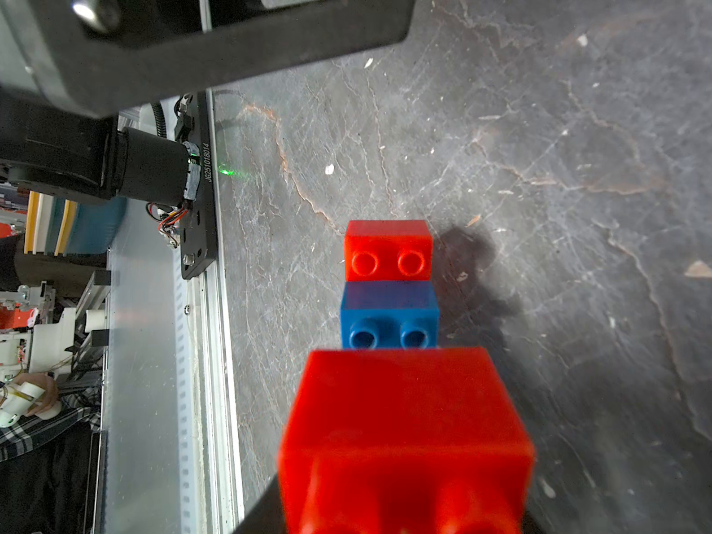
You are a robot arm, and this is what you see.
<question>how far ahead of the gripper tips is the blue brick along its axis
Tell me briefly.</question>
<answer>0.7 inches ahead.</answer>
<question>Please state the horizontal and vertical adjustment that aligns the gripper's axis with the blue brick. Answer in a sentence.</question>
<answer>Jog 0.0 inches right and 1.2 inches up.</answer>
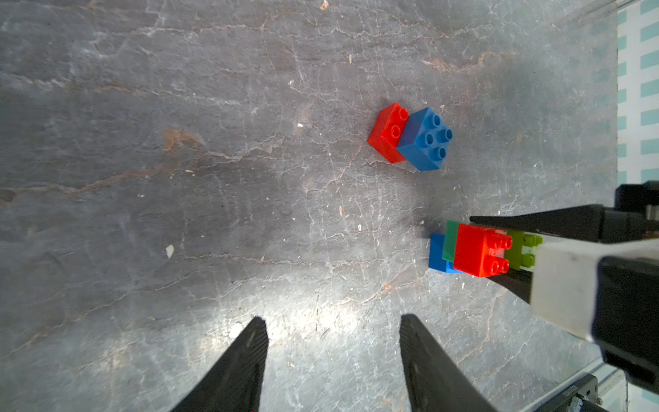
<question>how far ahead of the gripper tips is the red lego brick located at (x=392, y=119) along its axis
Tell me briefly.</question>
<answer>4.8 inches ahead.</answer>
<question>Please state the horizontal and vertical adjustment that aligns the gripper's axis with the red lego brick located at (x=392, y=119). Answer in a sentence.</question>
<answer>Jog 1.9 inches right and 2.4 inches up.</answer>
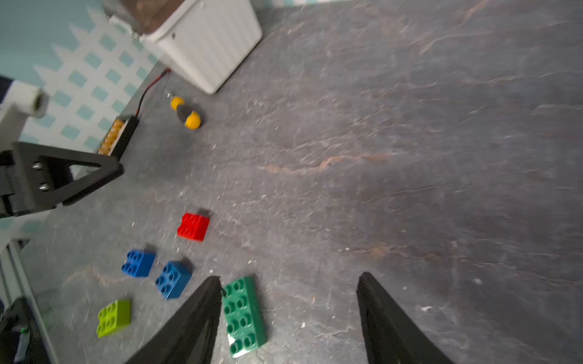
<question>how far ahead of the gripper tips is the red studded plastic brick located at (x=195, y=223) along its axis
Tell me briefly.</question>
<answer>6.4 inches ahead.</answer>
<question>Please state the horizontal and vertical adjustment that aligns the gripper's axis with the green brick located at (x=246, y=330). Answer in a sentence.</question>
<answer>Jog 1.7 inches left and 5.3 inches down.</answer>
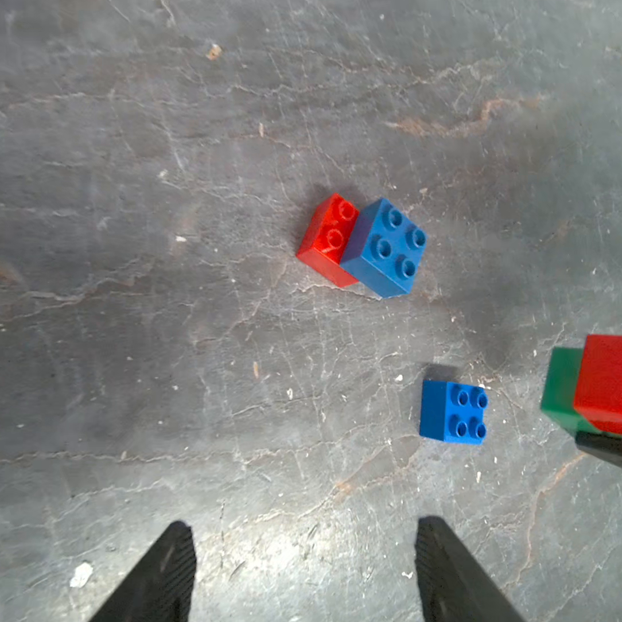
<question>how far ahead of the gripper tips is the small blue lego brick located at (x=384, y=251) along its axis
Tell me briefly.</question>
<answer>4.3 inches ahead.</answer>
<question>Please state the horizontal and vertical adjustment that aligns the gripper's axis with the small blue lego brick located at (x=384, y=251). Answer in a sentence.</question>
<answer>Jog 1.5 inches right and 1.5 inches up.</answer>
